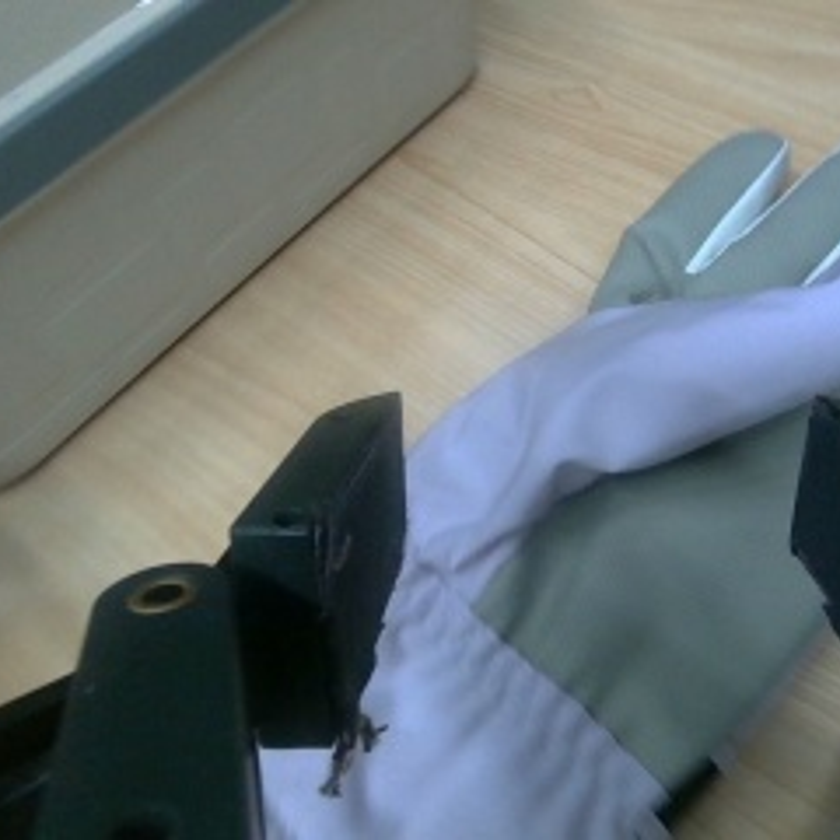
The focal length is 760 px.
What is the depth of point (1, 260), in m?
0.18
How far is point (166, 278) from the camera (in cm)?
22.6
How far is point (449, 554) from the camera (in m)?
0.17
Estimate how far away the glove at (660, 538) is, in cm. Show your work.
Actual span ≈ 9.3 cm
Edges: (481, 389), (796, 650)
Span in the image = √((796 − 481)² + (650 − 389)²) = 409 px
Distance = focal length × actual span / span in the image = 760 × 9.3 / 409 = 17.3 cm
